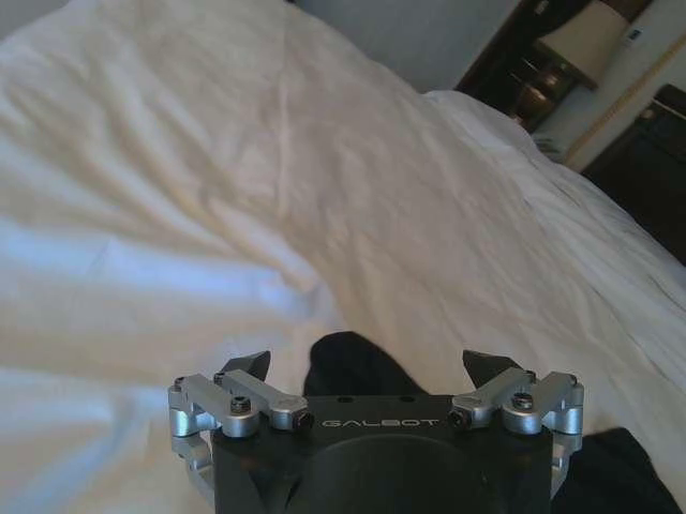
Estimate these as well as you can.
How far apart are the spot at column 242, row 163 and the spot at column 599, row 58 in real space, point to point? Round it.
242 cm
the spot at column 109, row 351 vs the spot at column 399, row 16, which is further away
the spot at column 399, row 16
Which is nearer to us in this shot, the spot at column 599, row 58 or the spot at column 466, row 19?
the spot at column 599, row 58
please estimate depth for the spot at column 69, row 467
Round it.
20 cm
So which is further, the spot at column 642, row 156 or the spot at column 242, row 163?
the spot at column 642, row 156
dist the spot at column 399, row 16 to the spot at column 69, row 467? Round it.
363 cm
